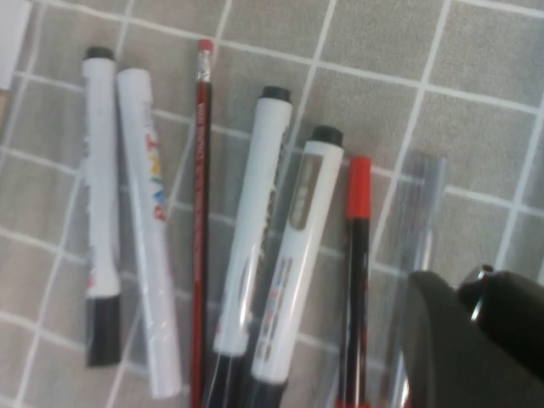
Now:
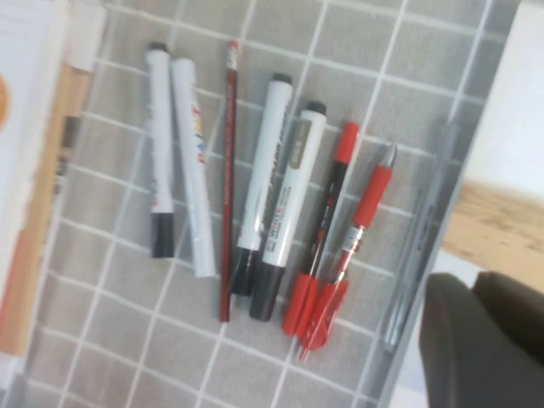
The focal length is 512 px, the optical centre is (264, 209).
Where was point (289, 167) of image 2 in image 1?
[289, 226]
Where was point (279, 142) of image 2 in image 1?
[273, 188]
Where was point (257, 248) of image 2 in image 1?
[243, 352]
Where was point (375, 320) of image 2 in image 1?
out of view
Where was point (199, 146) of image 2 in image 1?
[157, 195]
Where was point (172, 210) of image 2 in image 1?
[117, 291]
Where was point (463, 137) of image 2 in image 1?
out of view
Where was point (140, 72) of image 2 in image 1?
[76, 89]
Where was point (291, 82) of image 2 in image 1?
[289, 98]
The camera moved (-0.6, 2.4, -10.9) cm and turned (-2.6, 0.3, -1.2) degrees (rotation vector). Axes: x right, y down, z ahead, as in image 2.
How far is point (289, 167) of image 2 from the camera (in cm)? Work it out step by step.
Match in image 1: (289, 226)
Lens distortion: small
Corrected for the turn = (289, 226) rotated by (2.6, -0.3, 1.2) degrees = (286, 203)
Disparity in y = 203 - 167 = 36 px
Pixels from centre = 203 - 209 = -6 px
Depth = (focal length * move down - pixels from centre * move ahead) / disparity = (512 * 2.4 - (-6) * (-10.9)) / 36 = (1228.8 - 65.4) / 36 = 1163.4 / 36 = 32.3 cm
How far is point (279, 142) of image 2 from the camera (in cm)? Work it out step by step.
Match in image 1: (273, 188)
Lens distortion: small
Corrected for the turn = (273, 188) rotated by (2.6, -0.3, 1.2) degrees = (271, 165)
Disparity in y = 165 - 142 = 23 px
Pixels from centre = 165 - 209 = -44 px
Depth = (focal length * move down - pixels from centre * move ahead) / disparity = (512 * 2.4 - (-44) * (-10.9)) / 23 = (1228.8 - 479.6) / 23 = 749.2 / 23 = 32.6 cm
